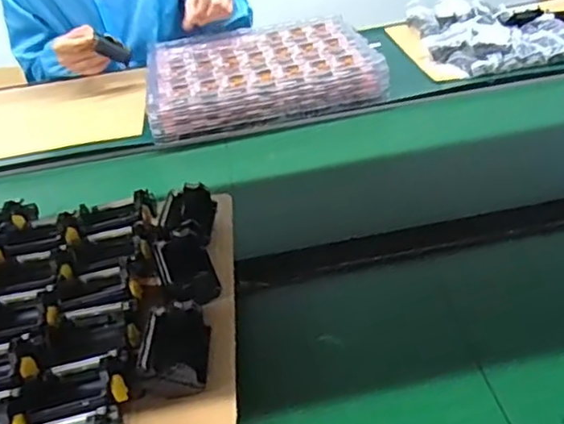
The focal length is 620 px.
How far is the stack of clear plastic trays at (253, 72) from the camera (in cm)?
107.0
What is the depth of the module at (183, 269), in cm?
57.8
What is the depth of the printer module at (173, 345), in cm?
50.1
